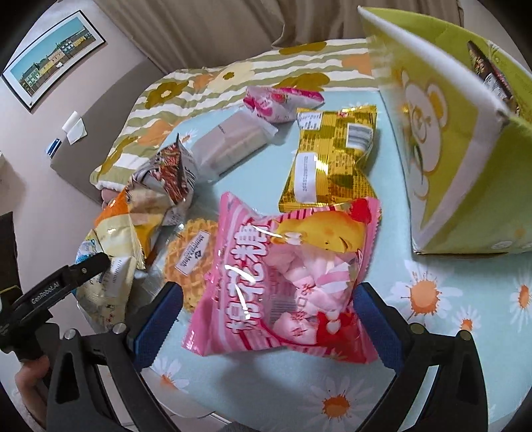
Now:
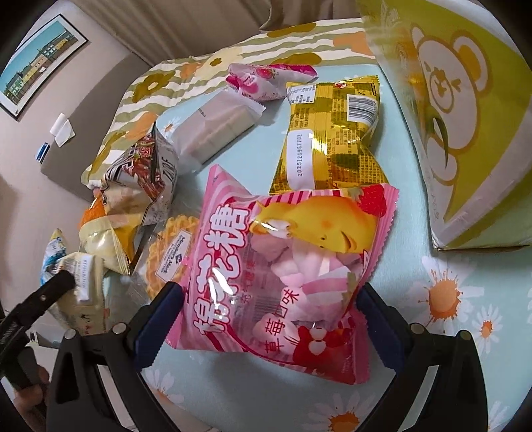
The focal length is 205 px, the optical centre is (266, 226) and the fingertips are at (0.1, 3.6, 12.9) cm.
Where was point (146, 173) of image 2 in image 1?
[173, 180]
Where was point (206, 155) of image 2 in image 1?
[223, 167]
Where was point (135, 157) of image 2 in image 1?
[161, 164]
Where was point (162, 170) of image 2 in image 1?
[186, 178]
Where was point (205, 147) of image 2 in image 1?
[223, 160]
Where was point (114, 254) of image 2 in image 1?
[131, 249]
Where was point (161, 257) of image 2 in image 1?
[181, 253]
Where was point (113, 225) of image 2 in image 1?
[134, 222]
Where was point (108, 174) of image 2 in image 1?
[136, 177]
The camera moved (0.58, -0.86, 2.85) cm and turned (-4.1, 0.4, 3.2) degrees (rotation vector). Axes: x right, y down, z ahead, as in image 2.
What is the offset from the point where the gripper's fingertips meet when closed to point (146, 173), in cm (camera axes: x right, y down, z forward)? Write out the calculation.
Same point in image 1: (173, 180)
Lens distortion: too large to triangulate
Depth by eye ≈ 13.7 cm
Right of the camera ≈ -9.5 cm
Down from the camera ≈ -4.1 cm
From the fingertips = (right, down, depth) − fingertips = (-9.5, -4.1, 13.7) − (0.1, 3.6, 12.9) = (-9.6, -7.7, 0.8) cm
Between the fingers? no
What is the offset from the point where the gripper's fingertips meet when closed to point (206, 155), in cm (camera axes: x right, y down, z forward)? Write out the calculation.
Same point in image 1: (223, 167)
Lens distortion: too large to triangulate
Depth by eye ≈ 19.5 cm
Right of the camera ≈ -6.2 cm
Down from the camera ≈ -7.3 cm
From the fingertips = (right, down, depth) − fingertips = (-6.2, -7.3, 19.5) − (0.1, 3.6, 12.9) = (-6.3, -10.9, 6.6) cm
Between the fingers? no
